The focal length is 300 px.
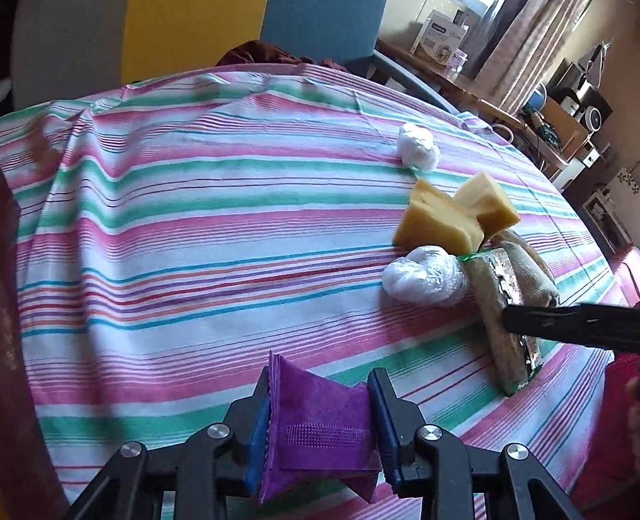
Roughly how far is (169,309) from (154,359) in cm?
2.8

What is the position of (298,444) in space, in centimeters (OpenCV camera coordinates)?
(-0.7, 5.6, 7.9)

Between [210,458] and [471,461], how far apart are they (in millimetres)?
69

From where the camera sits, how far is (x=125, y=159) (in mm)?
199

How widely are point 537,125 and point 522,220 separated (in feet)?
4.964

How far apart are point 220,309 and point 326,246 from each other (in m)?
0.083

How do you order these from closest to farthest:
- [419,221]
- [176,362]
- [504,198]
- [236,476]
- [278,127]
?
[236,476], [176,362], [419,221], [504,198], [278,127]

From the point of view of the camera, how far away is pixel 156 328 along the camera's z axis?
12.8cm

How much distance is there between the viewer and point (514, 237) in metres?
0.248

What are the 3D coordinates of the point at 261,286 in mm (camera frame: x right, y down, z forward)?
(-33, 15, 164)

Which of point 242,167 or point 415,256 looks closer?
point 415,256

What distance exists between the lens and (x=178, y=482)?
0.048m

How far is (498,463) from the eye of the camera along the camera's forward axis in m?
0.056

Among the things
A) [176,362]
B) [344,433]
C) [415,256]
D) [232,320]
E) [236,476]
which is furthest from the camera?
[415,256]

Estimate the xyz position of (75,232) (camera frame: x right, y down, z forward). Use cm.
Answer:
(-15.0, -2.3, 13.8)

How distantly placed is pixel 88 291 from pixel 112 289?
1.5 centimetres

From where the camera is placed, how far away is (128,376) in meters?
0.105

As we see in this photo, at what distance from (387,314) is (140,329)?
0.141 meters

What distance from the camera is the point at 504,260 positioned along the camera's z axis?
193mm

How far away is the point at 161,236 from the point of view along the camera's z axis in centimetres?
16.3

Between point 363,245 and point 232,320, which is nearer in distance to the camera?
point 232,320

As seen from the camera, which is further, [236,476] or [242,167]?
[242,167]

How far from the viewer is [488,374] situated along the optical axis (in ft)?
0.562
